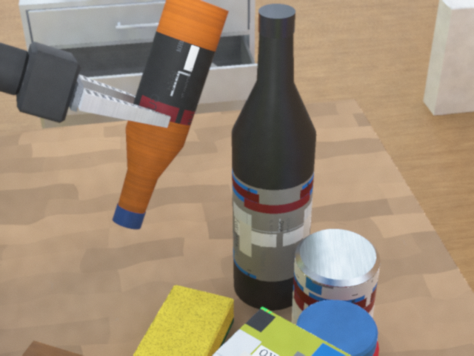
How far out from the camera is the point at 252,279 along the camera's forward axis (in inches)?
28.33

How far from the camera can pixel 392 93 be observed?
2.974 meters

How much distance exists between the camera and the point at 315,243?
0.652 meters

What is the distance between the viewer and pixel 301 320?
0.584 m

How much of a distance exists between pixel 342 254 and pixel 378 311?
12.6 centimetres

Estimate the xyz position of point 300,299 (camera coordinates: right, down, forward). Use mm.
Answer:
(56, 107, 649)

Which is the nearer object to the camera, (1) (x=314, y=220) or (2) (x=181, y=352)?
(2) (x=181, y=352)

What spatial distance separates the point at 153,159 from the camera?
0.708 metres

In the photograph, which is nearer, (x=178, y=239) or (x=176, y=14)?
(x=176, y=14)

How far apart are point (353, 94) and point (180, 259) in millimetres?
2275

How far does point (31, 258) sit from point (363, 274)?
0.378 metres

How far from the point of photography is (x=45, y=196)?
895 mm

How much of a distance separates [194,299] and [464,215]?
5.902ft

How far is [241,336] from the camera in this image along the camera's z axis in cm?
42.7

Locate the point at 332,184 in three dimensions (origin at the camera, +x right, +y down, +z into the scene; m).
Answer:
(0.118, 0.008, 0.910)

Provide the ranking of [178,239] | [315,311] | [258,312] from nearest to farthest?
[258,312] < [315,311] < [178,239]

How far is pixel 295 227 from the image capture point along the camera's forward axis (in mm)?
682
